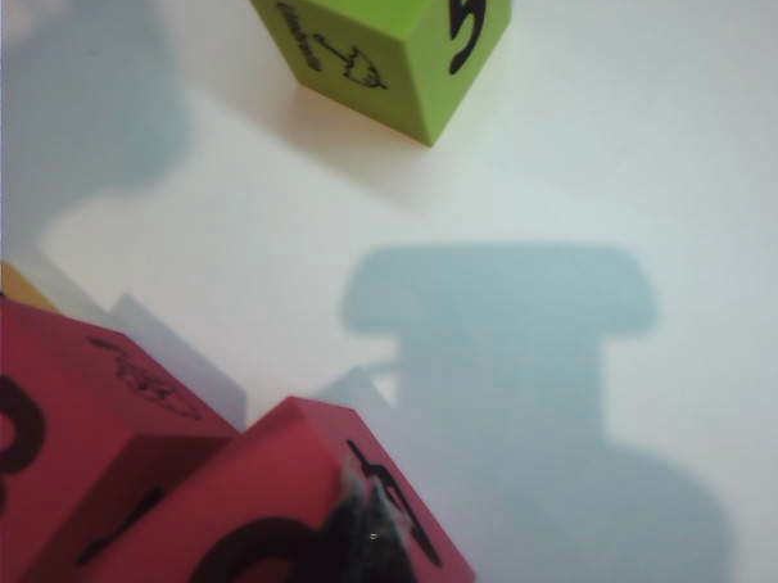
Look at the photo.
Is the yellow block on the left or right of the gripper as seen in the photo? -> Left.
